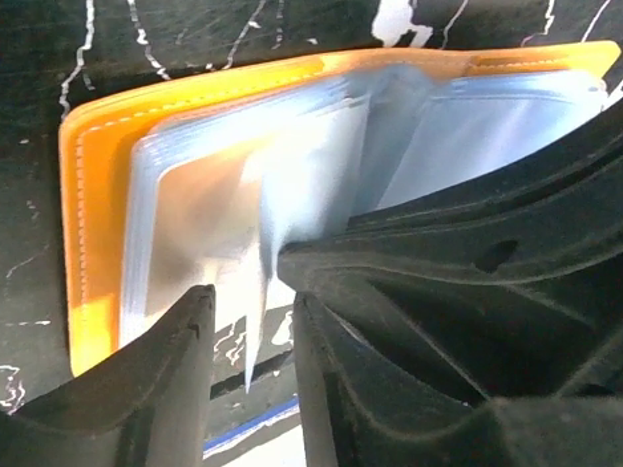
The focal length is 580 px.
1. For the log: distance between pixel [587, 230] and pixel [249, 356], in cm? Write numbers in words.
seventeen centimetres
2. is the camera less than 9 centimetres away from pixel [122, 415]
yes
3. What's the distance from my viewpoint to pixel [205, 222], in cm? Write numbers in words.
fourteen centimetres
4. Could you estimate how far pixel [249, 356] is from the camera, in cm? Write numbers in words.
twenty-four centimetres
